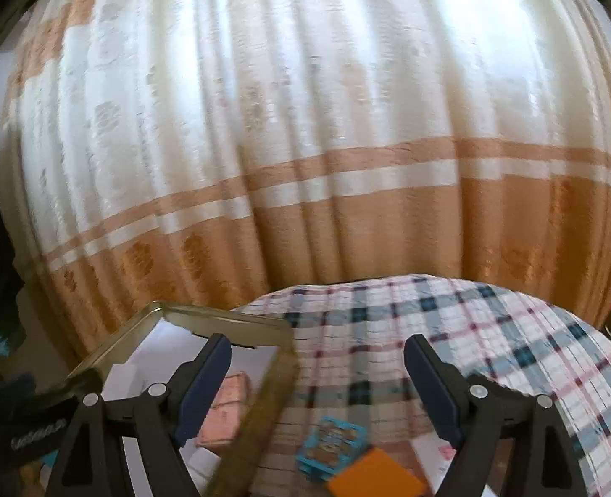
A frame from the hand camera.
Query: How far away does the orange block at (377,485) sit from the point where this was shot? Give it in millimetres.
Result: approx. 86 mm
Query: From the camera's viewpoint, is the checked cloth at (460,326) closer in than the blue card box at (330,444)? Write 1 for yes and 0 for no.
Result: 0
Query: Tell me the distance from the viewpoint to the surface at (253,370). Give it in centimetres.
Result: approx. 22.4 cm
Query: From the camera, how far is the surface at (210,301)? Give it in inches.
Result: approx. 18.8 in
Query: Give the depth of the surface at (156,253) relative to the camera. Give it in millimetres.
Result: approx. 530 mm
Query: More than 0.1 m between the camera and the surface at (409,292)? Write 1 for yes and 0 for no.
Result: 1
